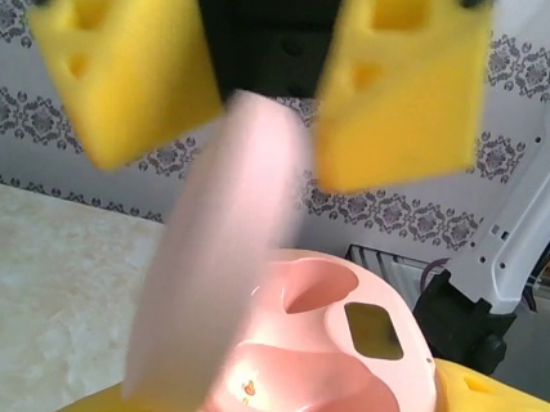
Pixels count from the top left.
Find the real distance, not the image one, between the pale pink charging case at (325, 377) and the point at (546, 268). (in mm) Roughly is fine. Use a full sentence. distance from the pale pink charging case at (325, 377) to the point at (546, 268) is roughly 964 mm
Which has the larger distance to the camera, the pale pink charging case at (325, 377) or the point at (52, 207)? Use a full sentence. Of the pale pink charging case at (325, 377) and the point at (52, 207), the one with the larger depth is the point at (52, 207).
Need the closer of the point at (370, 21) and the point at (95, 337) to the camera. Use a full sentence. Comparing the point at (370, 21) and the point at (95, 337), the smaller distance from the camera belongs to the point at (370, 21).
